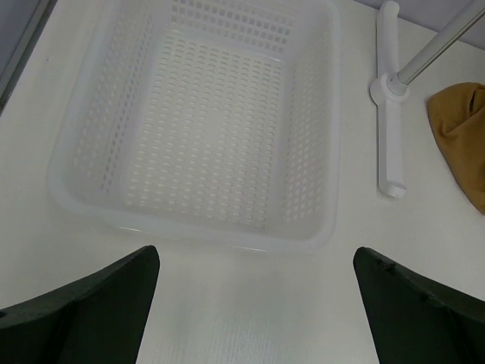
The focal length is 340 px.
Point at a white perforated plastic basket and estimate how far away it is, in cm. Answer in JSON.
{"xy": [199, 130], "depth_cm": 43.8}
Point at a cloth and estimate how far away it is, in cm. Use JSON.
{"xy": [483, 125], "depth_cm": 55.3}
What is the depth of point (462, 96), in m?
0.577
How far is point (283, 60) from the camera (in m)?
0.499
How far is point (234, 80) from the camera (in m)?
0.473
